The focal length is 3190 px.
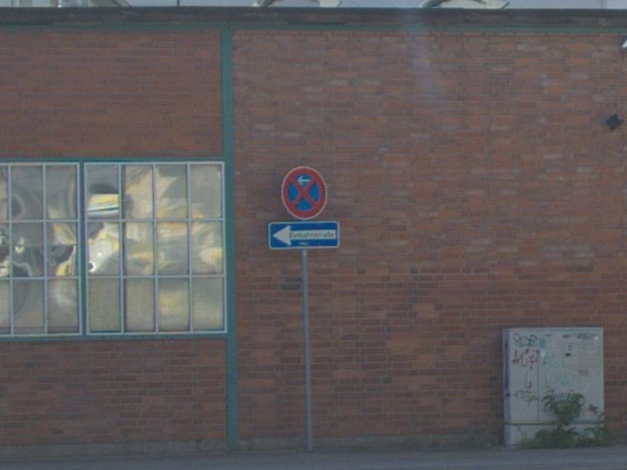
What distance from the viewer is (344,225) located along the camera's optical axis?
3646 centimetres

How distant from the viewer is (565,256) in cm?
3728

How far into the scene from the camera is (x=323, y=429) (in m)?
36.8

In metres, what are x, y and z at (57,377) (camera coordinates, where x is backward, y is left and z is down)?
(-36.38, 2.90, 1.61)

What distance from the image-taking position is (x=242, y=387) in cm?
3668

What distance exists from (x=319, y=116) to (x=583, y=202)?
327 cm

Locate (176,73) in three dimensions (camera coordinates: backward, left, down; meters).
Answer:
(-36.66, 1.55, -1.82)

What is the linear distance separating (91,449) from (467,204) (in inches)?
203

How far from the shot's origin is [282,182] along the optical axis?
36807 mm

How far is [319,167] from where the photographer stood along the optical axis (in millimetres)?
36138

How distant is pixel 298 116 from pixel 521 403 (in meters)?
4.21

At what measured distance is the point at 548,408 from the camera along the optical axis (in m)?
36.8

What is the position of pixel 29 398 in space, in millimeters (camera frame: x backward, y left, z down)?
(-36316, 3208, 1842)

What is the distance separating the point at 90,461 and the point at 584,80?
732 cm

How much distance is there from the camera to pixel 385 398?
36.9 m

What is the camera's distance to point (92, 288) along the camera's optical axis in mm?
36503

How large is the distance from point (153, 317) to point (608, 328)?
17.2 feet

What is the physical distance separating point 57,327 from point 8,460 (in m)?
1.62
